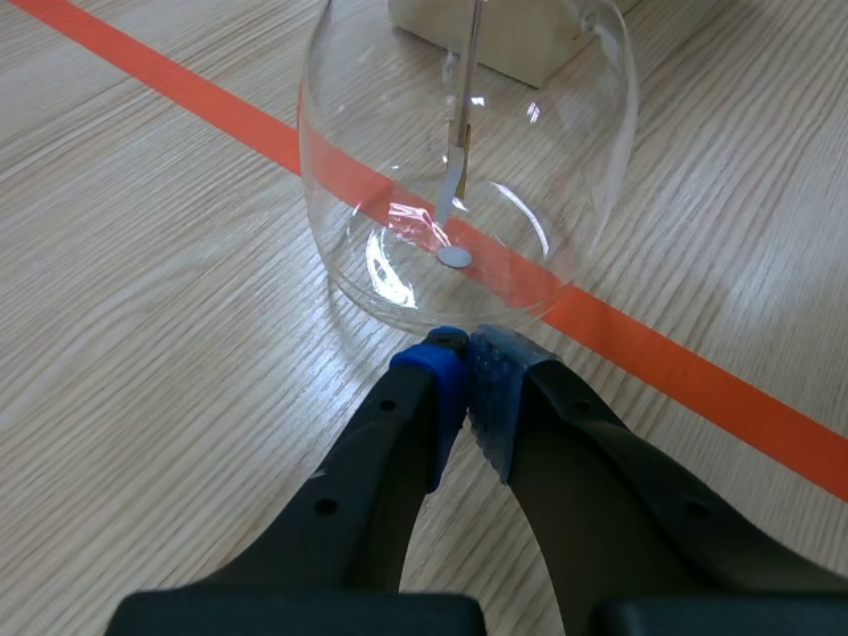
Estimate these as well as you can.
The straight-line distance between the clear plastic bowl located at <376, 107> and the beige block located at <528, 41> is 75 mm.
